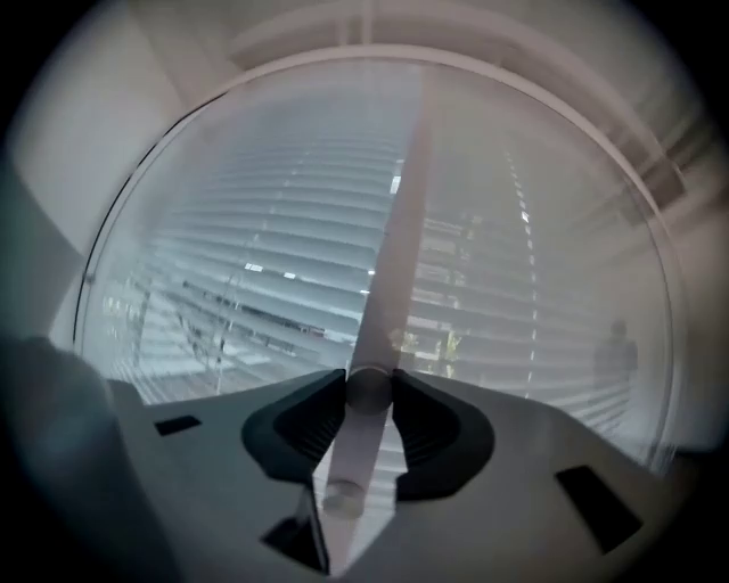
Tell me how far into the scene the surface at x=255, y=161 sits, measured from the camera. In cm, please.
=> 23 centimeters, roughly.
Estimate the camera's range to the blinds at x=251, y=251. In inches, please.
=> It's about 7 inches away.
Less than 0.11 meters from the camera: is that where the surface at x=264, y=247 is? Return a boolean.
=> False
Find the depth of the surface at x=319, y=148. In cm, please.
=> 22 centimeters.
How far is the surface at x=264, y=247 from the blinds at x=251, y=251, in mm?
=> Straight line: 20 millimeters.
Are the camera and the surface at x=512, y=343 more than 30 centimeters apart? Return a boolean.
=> False
